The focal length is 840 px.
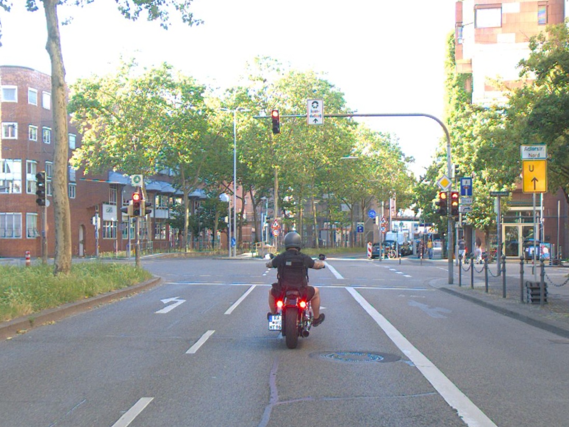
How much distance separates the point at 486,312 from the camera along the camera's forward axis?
18331 millimetres

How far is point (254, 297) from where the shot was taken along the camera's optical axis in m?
21.8

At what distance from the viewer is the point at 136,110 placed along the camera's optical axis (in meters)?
71.6

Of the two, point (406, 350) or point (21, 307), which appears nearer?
point (406, 350)

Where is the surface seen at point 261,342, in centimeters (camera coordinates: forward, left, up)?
(1273, 35, -186)

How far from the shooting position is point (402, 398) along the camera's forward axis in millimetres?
8163

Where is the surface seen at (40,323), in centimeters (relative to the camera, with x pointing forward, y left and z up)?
(1489, 427, -183)

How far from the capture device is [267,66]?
71.4 meters

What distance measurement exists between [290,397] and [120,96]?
6437 cm

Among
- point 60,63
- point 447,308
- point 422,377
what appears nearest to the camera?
point 422,377

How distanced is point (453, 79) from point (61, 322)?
61.8 m

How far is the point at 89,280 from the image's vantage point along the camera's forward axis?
2038 centimetres

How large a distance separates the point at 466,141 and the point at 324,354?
1955 inches

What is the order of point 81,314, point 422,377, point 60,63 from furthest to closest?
1. point 60,63
2. point 81,314
3. point 422,377

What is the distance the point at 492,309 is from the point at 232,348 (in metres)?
9.05

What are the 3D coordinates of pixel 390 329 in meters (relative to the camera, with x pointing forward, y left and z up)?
(14.42, -1.82, -1.91)

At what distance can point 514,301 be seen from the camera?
19.4 meters

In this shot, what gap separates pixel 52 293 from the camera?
17.7 meters

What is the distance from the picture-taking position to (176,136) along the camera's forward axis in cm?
7315

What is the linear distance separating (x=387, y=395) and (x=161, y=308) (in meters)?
10.4

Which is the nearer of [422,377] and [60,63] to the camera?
[422,377]

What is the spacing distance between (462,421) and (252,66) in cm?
6666
